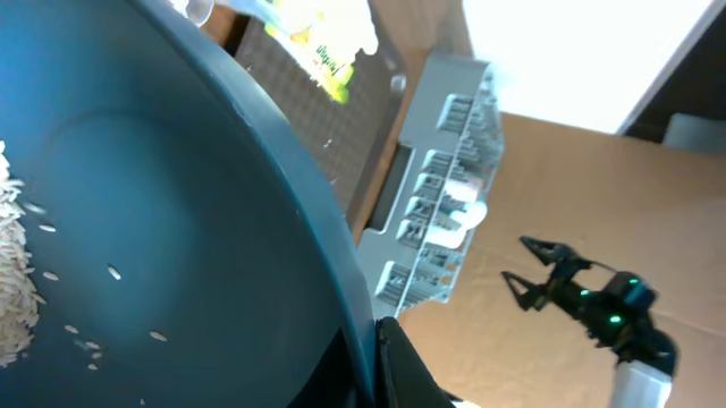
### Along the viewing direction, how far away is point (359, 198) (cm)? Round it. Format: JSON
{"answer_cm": 54}

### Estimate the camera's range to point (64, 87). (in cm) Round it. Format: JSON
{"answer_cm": 11}

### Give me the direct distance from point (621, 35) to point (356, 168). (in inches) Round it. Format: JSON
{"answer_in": 21}

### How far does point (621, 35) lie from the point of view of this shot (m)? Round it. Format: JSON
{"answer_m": 0.65}

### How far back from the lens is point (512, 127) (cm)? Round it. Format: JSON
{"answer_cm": 106}

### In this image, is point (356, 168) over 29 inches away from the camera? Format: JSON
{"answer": false}

